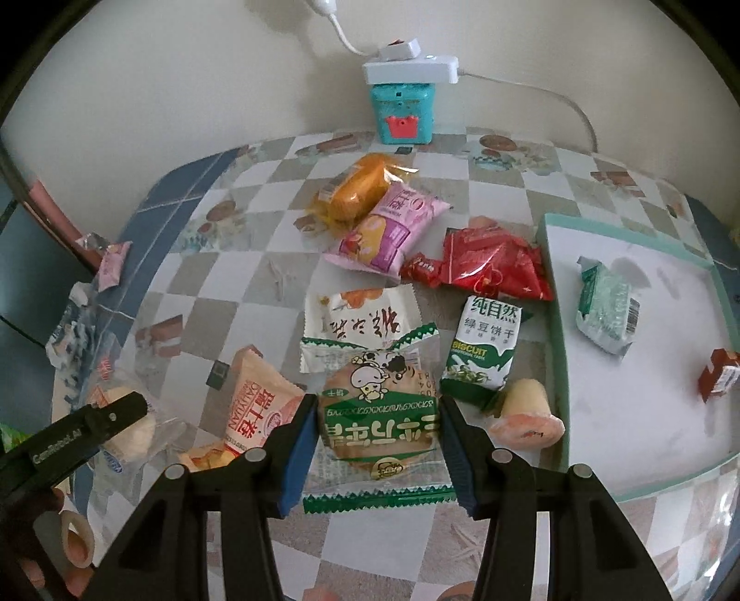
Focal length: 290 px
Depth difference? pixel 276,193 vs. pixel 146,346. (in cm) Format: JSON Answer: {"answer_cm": 7.0}
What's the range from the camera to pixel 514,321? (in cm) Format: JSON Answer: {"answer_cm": 17.3}
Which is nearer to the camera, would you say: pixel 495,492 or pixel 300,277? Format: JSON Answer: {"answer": "pixel 495,492"}
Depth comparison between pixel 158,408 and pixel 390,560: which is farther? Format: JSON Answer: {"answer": "pixel 158,408"}
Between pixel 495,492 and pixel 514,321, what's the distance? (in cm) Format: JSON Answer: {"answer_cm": 13.5}
